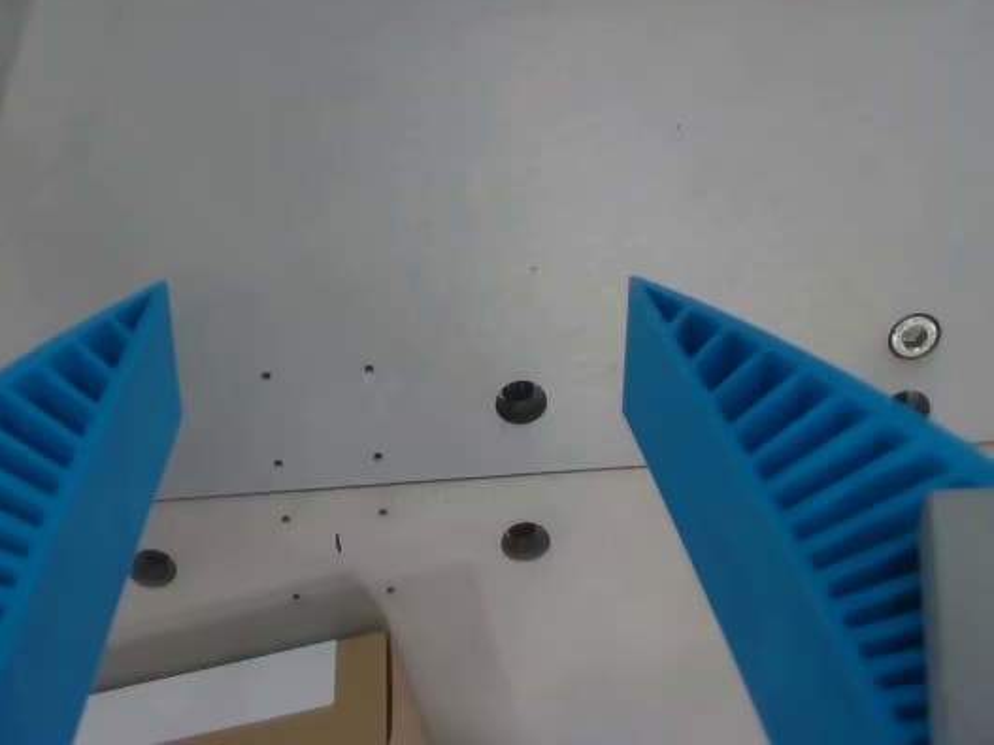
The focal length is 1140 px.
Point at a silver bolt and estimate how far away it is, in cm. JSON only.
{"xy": [915, 334], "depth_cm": 39.2}
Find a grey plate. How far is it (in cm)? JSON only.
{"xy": [329, 123], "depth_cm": 35.5}
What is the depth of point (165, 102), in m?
0.352
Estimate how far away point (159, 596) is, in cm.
43.4
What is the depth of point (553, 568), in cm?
43.2
